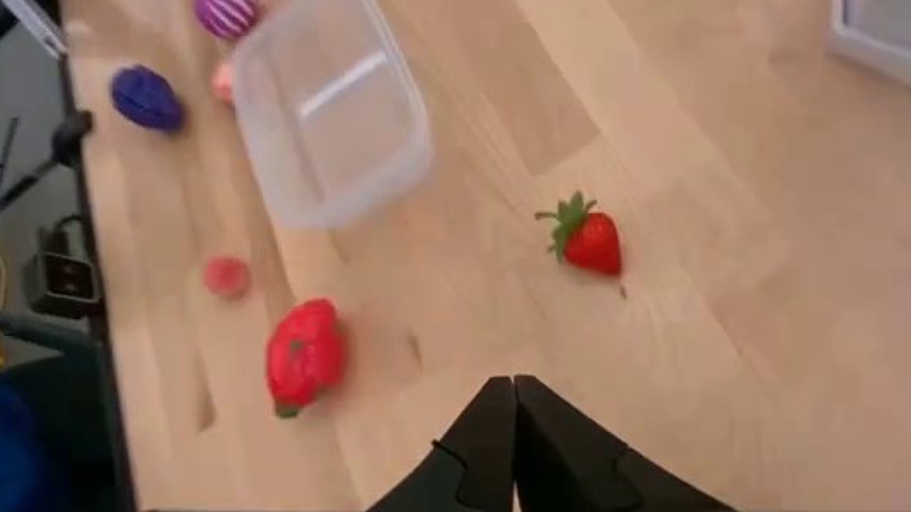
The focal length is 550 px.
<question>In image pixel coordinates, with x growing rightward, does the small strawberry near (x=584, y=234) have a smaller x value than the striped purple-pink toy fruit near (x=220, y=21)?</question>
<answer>No.</answer>
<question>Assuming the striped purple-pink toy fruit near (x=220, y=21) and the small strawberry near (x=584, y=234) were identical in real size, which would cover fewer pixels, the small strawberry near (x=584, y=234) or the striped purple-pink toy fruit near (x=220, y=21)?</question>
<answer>The striped purple-pink toy fruit.</answer>
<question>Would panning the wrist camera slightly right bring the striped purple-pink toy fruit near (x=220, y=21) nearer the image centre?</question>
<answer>No.</answer>
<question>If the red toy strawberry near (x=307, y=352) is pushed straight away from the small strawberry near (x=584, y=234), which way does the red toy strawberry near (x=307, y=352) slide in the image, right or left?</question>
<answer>Left.</answer>
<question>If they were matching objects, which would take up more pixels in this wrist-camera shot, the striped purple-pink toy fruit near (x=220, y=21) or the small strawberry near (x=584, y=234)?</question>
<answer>The small strawberry.</answer>
